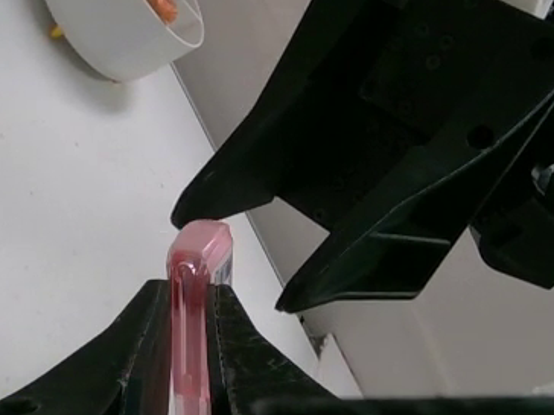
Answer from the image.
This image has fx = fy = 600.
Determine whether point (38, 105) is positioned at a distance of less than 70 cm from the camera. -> Yes
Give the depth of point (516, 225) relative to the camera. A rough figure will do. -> 30 cm
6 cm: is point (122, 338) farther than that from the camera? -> Yes
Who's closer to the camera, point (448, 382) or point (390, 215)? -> Point (390, 215)
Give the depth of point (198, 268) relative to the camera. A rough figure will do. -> 14 cm
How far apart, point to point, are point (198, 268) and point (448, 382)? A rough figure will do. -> 79 cm
